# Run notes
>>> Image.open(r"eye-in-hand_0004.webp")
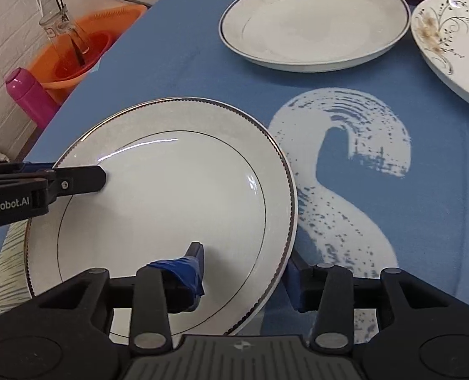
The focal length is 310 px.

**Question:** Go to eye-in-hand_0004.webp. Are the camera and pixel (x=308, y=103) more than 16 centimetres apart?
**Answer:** yes

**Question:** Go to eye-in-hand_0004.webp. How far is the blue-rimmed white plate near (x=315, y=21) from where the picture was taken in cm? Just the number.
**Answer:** 26.3

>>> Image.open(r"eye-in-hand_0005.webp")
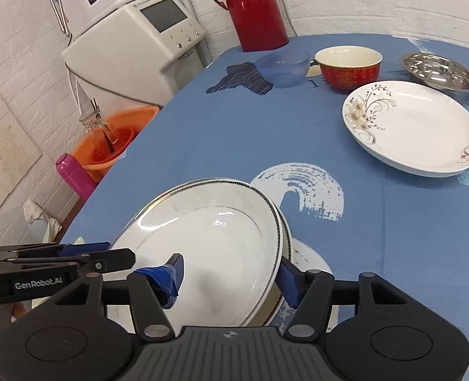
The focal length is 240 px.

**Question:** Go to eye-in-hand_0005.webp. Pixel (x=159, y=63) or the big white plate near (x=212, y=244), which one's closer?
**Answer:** big white plate near (x=212, y=244)

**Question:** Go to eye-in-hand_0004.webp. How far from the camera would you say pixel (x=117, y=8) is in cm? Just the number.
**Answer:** 64.1

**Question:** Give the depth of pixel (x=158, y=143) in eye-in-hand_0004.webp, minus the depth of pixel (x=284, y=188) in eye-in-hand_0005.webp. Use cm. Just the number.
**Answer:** -5.4

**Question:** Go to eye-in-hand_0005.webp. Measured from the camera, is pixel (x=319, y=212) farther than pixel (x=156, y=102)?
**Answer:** no

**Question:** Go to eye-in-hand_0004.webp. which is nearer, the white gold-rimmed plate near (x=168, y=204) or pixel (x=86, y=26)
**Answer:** white gold-rimmed plate near (x=168, y=204)

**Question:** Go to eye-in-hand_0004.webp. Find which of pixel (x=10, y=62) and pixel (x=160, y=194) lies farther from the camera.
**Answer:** pixel (x=10, y=62)

